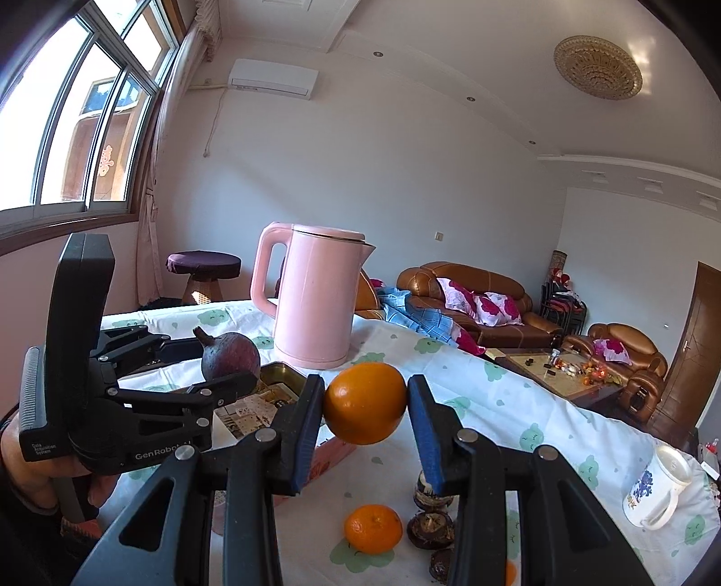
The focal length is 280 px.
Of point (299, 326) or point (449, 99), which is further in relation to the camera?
point (449, 99)

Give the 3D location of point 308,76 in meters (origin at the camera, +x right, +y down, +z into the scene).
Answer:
(-0.497, -2.101, 1.786)

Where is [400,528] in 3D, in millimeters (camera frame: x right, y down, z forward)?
(30, 178, 174)

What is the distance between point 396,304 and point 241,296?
1602 mm

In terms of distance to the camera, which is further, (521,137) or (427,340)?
(521,137)

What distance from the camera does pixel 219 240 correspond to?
2.189m

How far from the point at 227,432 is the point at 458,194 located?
324.0 cm

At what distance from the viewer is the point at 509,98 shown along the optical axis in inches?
79.50

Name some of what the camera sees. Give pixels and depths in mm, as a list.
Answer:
- tabletop (496, 397): 406 mm
- gold tin (280, 377): 369 mm
- kettle (316, 298): 431 mm
- box (253, 415): 305 mm
- purple fruit (230, 356): 183 mm
- orange (365, 404): 102 mm

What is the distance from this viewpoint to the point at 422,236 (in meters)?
2.874

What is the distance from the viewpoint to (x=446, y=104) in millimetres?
2438

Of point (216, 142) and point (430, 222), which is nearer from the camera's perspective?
point (216, 142)

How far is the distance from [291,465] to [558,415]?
0.456 m

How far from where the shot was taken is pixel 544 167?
319.4 centimetres

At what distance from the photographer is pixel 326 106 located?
2.087 m

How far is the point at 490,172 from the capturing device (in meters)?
2.914

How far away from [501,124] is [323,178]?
2.465 m

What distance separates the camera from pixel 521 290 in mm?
3276
